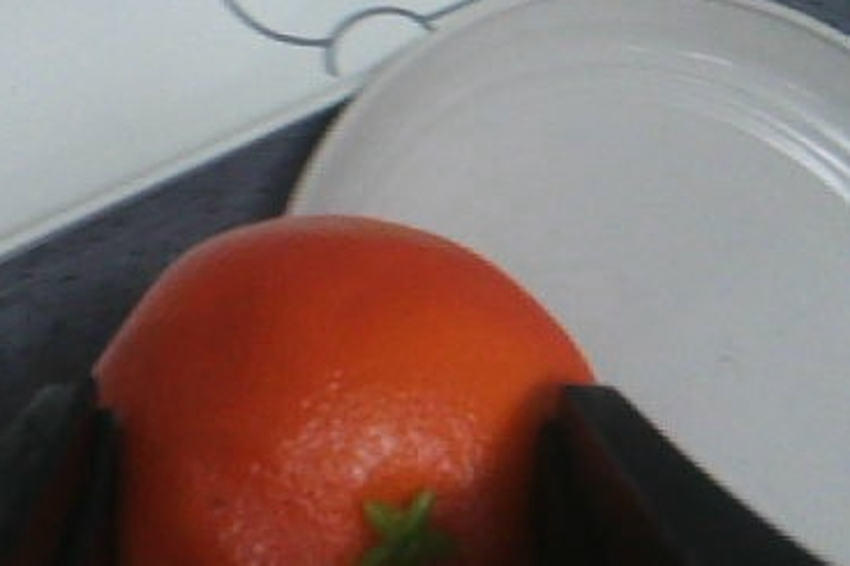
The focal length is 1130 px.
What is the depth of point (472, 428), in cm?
11.5
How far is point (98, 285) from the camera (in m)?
0.248
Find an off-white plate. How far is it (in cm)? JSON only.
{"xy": [779, 250], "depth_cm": 28.6}
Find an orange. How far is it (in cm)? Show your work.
Position in the image: (329, 389)
Edges: (120, 507), (526, 517)
Apparent size = sqrt((526 - 120)**2 + (517 - 507)**2) = 406 px
Actual size ~ 4.2 cm
Distance = focal length * actual size / apparent size = 1130 * 4.2 / 406 = 11.7 cm
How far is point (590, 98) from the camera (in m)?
0.286
